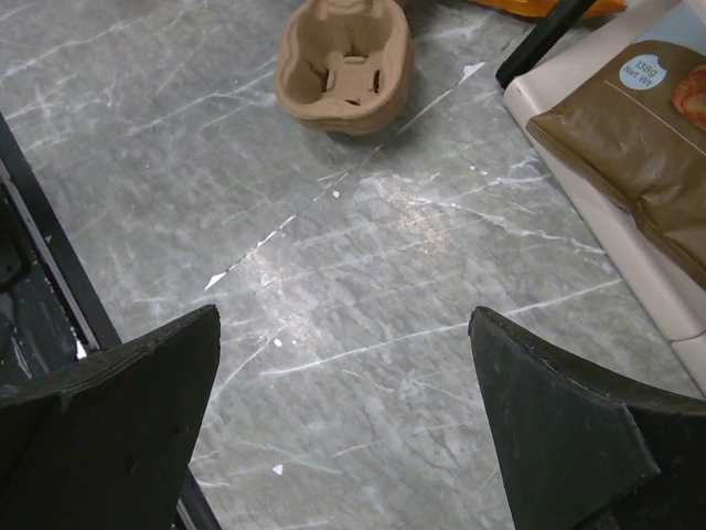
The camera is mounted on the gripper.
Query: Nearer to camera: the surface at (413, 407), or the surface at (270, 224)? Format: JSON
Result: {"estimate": "surface at (413, 407)"}
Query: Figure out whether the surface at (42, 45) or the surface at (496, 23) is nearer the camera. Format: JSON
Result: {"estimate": "surface at (496, 23)"}
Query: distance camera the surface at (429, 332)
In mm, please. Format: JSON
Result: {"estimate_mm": 357}
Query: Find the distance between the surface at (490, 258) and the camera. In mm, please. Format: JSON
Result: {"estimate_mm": 354}
